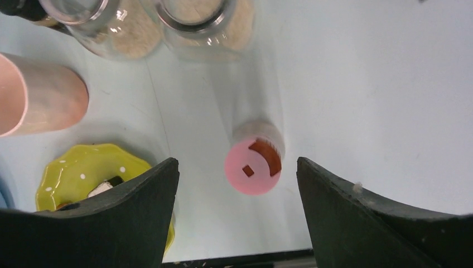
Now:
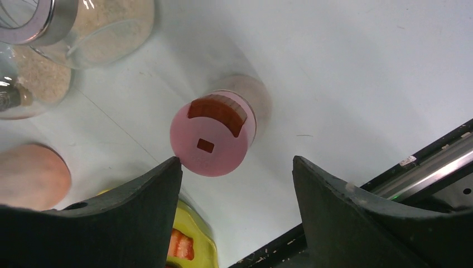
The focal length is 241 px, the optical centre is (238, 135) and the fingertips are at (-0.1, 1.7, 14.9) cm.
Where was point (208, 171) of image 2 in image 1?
[241, 188]
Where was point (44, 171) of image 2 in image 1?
[73, 100]
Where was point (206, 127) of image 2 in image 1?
[256, 160]
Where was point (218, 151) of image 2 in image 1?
[254, 178]
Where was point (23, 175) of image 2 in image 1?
[60, 94]
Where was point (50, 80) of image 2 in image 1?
[133, 40]
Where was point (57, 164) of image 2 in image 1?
[83, 99]
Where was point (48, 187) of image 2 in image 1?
[68, 113]
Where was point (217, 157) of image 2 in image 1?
[251, 182]
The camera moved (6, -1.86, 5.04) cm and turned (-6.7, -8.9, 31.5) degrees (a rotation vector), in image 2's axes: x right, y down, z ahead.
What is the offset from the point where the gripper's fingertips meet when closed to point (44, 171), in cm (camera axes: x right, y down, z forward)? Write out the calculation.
Same point in image 1: (73, 100)
Lens distortion: small
Without the rotation = (73, 100) rotated by (6.7, 8.9, -31.5) degrees = (120, 151)
Shift in x = 120 - 44 = 76 px
Pixels from centre = 120 - 238 = -118 px
Depth = (focal length · move right - pixels from centre · move ahead) / shift = (241 · 6 - (-118) · 5.04) / 76 = (1446 - (-594.72)) / 76 = 2040.72 / 76 = 26.9 cm
Right of the camera ≈ -22.0 cm
Down from the camera ≈ 4.1 cm
Offset = (right, down, depth) - fingertips = (-22.0, 4.1, 26.9) - (-0.1, 1.7, 14.9) = (-21.9, 2.4, 12.0) cm
Would the fingertips close on that exact spot? no
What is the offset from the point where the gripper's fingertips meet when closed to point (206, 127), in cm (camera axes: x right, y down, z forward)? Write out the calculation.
Same point in image 1: (256, 160)
Lens distortion: small
Without the rotation = (256, 160) rotated by (6.7, 8.9, -31.5) degrees = (296, 110)
Shift in x = 296 - 206 = 90 px
Pixels from centre = 296 - 238 = 58 px
Depth = (focal length · move right - pixels from centre · move ahead) / shift = (241 · 6 - 58 · 5.04) / 90 = (1446 - 292.32) / 90 = 1153.68 / 90 = 12.8 cm
Right of the camera = (x - centre x) · depth / focal length = (206 - 238) · 12.8 / 241 = -1.7 cm
Down from the camera = (y - centre y) · depth / focal length = (127 - 135) · 12.8 / 241 = -0.4 cm
Offset = (right, down, depth) - fingertips = (-1.7, -0.4, 12.8) - (-0.1, 1.7, 14.9) = (-1.6, -2.1, -2.1) cm
Would the fingertips close on that exact spot? no
